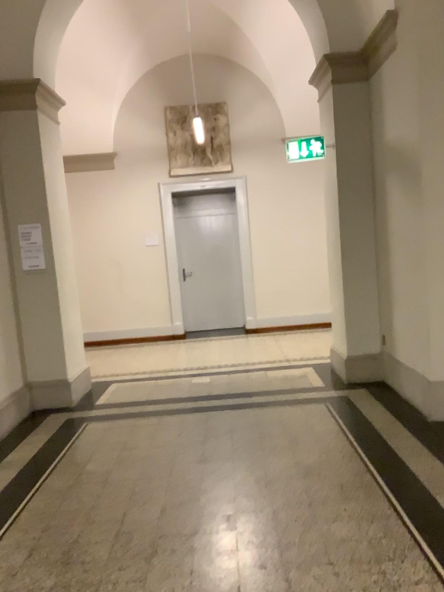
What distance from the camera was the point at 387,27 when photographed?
4.99m

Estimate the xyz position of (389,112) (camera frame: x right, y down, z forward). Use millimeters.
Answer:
(1330, -1446, 4958)

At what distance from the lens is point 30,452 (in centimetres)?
449

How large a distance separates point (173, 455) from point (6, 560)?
149cm

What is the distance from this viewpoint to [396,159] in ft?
15.9

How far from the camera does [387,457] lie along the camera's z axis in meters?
3.84

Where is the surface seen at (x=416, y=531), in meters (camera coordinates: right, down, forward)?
(0.91, 1.10, 2.87)

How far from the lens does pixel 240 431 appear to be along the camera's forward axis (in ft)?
15.2

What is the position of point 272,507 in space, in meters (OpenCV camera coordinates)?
(0.27, 1.12, 3.26)

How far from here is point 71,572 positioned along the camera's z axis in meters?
2.74

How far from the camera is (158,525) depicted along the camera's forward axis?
3.13m

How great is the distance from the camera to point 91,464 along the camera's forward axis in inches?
164

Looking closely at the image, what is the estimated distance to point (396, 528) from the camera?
2913mm
